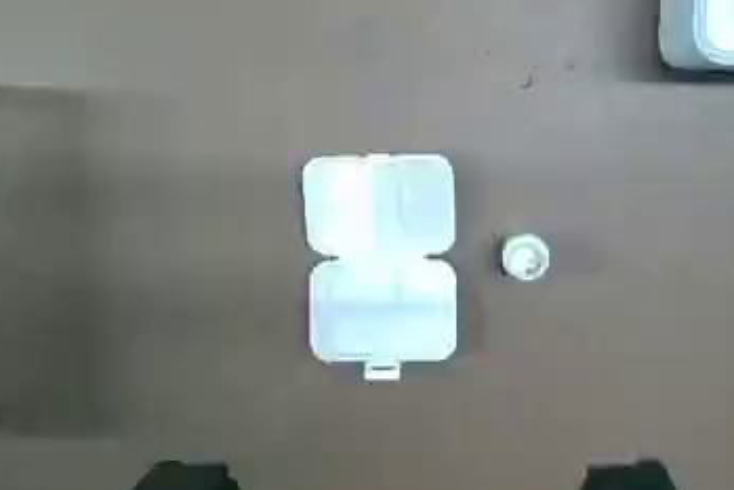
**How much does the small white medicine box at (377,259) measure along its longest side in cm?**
16 centimeters.

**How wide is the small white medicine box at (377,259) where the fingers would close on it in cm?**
10 centimeters.

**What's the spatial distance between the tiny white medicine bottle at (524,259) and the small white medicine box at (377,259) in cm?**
11 centimeters.

